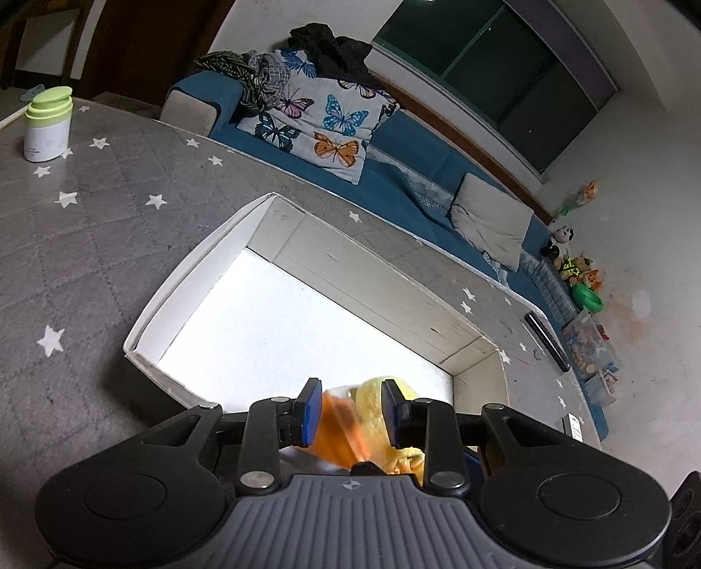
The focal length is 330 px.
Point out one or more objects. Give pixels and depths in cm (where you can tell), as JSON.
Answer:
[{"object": "orange packet", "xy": [340, 433], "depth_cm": 15.4}, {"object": "white open box", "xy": [281, 237], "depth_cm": 28.0}, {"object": "blue sofa", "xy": [394, 175], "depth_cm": 168.6}, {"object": "dark remote", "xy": [546, 335], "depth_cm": 62.6}, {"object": "green cap", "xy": [51, 98]}]

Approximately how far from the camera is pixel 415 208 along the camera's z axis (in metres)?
1.645

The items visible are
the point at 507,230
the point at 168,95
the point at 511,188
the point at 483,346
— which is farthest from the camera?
the point at 511,188

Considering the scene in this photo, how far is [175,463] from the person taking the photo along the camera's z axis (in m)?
0.060

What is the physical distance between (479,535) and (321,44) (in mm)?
1702

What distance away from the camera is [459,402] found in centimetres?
32.8

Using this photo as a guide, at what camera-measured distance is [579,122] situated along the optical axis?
2142 mm

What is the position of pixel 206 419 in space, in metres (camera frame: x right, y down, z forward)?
(-0.041, 0.031, 0.082)

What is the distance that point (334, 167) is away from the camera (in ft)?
4.428

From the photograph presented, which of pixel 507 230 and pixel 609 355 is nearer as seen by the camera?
pixel 609 355

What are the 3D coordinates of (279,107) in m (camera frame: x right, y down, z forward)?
(-0.315, -0.864, 1.188)

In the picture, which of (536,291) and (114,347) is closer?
(114,347)

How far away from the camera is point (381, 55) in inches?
67.18

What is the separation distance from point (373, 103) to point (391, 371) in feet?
4.645

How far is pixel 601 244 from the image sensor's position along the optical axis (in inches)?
74.74

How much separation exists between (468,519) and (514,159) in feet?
9.808

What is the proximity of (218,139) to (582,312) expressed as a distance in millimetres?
2212

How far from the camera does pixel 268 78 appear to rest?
41.69 inches
